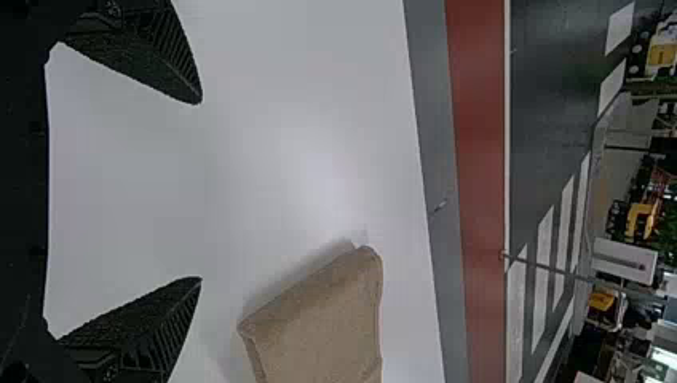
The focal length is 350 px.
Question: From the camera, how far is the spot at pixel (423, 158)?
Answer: It's about 205.0 cm away.

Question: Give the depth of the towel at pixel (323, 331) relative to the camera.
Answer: Approximately 40.0 cm.

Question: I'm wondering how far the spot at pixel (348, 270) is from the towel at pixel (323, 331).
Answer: Around 7.6 cm, point to point.

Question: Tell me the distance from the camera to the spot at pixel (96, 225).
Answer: The spot at pixel (96, 225) sits about 25.3 cm away.

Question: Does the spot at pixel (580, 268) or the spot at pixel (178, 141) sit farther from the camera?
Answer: Looks like the spot at pixel (580, 268).

